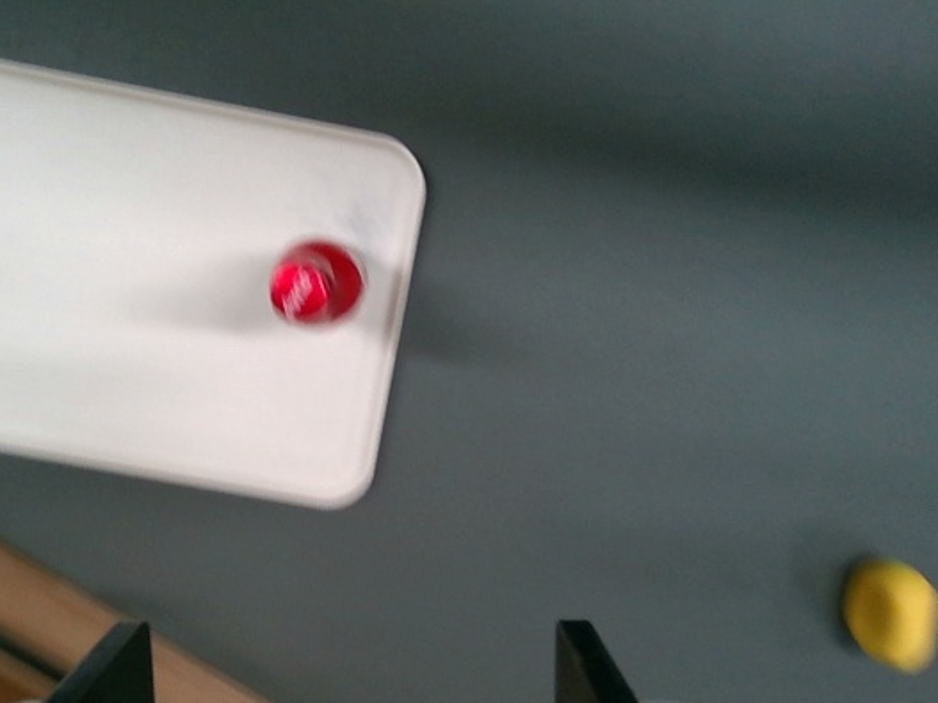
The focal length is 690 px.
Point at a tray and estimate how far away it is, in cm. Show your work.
Location: (73, 237)
Edge pixels: (85, 465), (153, 90)
Span in the image = sqrt((153 - 85)**2 + (465 - 90)**2) = 381 px
Real span ~ 27.3 cm
Depth = focal length * real span / span in the image = 690 * 27.3 / 381 = 49.4 cm
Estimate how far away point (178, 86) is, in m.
0.46
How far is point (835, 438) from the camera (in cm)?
52.4
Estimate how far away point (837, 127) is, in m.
0.47
